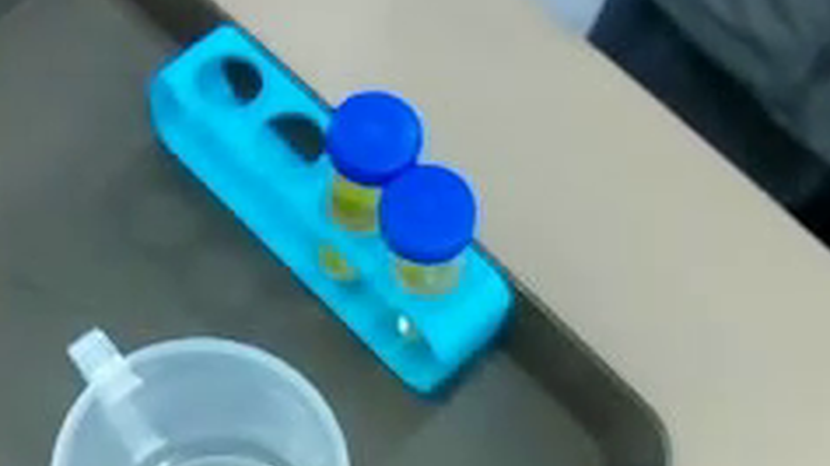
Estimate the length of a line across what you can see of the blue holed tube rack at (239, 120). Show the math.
Physical size ≈ 17.6 cm
Opposite edges: (178, 52), (478, 352)
Size in pixels = sqrt((478 - 178)^2 + (352 - 52)^2) = 424 px
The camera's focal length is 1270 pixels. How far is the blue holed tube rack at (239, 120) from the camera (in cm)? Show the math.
Depth = focal length * physical size / size in pixels = 1270 * 17.6 / 424 = 52.7 cm
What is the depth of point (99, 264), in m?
0.55
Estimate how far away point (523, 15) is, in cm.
59.9
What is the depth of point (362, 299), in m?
0.52
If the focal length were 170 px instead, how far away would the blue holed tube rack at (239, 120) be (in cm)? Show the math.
Depth = focal length * physical size / size in pixels = 170 * 17.6 / 424 = 7.1 cm
